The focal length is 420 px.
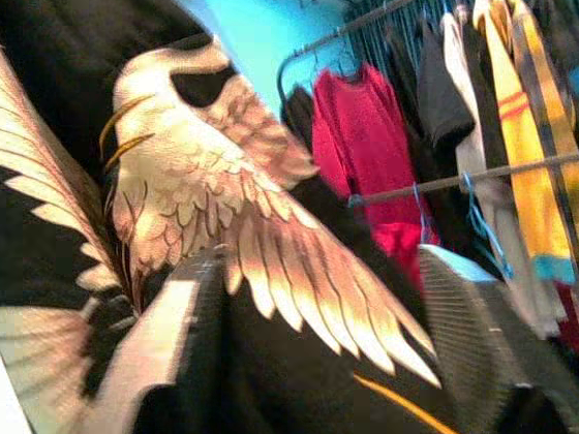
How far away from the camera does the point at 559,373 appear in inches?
2.78

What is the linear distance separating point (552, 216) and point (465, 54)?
35.6 centimetres

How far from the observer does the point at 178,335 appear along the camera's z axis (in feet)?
0.249

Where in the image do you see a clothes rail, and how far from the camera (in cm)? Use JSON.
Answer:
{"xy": [494, 172], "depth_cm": 77.5}

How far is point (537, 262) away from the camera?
771 mm

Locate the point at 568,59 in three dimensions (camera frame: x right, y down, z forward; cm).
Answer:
(52.7, -29.8, 77.7)

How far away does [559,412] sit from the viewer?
6.6 centimetres

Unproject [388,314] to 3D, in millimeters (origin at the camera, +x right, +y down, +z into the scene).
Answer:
(26, 25, 110)

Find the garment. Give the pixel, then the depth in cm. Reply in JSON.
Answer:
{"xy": [216, 228], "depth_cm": 11.7}

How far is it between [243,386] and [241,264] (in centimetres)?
3.0

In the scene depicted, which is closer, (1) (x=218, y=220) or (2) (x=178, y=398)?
(2) (x=178, y=398)

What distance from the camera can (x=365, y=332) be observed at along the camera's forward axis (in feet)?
0.346

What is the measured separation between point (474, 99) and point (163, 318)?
850 millimetres

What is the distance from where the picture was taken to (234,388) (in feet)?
0.321

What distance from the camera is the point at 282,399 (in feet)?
0.320

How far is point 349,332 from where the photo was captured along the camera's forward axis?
0.106 metres

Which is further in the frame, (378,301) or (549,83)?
(549,83)

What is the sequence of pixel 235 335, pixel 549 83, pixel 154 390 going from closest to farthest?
pixel 154 390 < pixel 235 335 < pixel 549 83

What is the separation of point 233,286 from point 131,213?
0.040m
